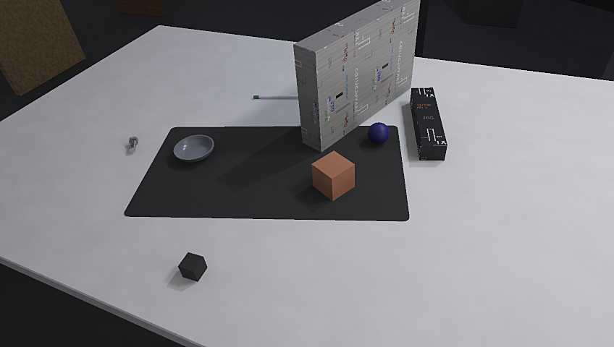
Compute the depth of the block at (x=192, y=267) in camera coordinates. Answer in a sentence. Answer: The depth of the block at (x=192, y=267) is 60 centimeters.
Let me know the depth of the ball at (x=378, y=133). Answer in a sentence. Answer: The ball at (x=378, y=133) lies at roughly 79 centimeters from the camera.
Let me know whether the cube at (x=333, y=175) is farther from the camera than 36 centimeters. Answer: yes
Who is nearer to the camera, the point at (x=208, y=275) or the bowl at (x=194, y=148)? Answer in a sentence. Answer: From the camera's viewpoint, the closer of the point at (x=208, y=275) and the bowl at (x=194, y=148) is the point at (x=208, y=275).
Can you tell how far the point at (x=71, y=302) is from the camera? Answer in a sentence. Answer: In this image, the depth of the point at (x=71, y=302) is roughly 149 centimeters.
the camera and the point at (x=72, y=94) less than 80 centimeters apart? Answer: no
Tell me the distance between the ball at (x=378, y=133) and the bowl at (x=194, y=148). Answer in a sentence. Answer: The bowl at (x=194, y=148) lies at a distance from the ball at (x=378, y=133) of about 37 centimeters.
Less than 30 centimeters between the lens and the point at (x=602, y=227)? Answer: no
